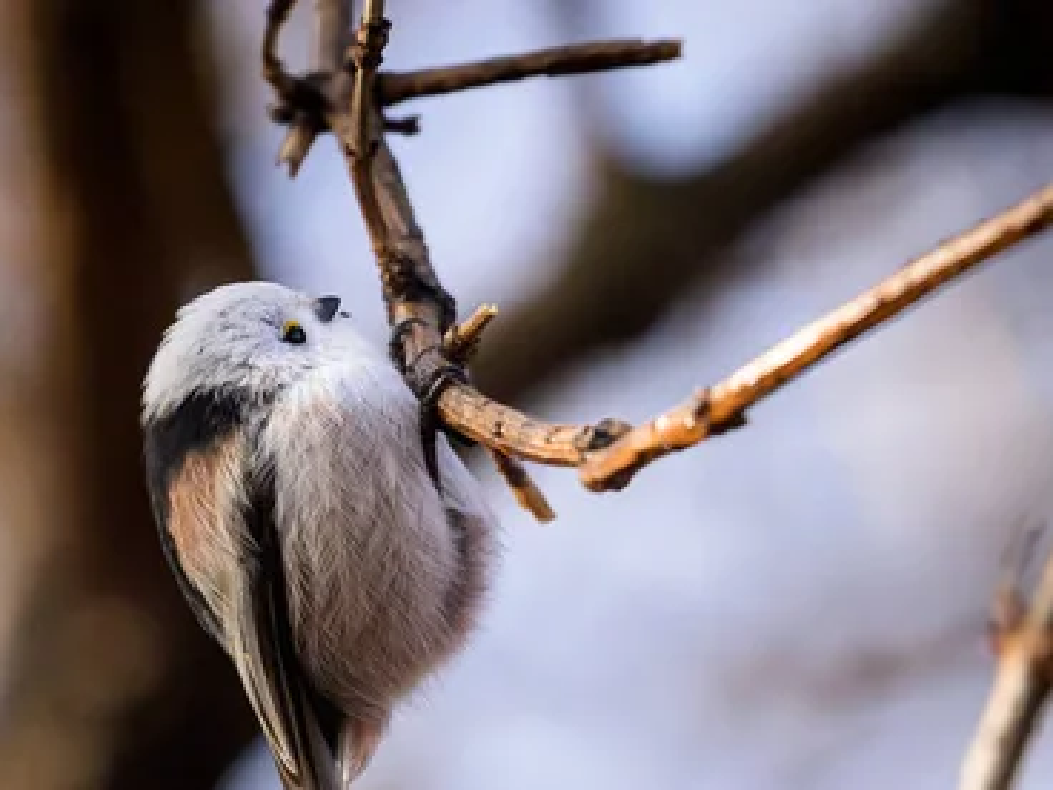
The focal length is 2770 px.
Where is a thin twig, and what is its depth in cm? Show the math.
Location: (525, 67)
Endpoints: (379, 90), (679, 44)
Span in pixels = √((679 − 379)² + (90 − 44)²) = 304 px
Real span ≈ 4.0 cm
Distance from the camera = focal length × real span / span in pixels = 2770 × 4.0 / 304 = 36.4 cm
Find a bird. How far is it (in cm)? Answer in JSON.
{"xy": [313, 573], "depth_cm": 40.1}
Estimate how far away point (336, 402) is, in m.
0.39
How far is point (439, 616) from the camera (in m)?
0.39
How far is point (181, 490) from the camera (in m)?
0.40
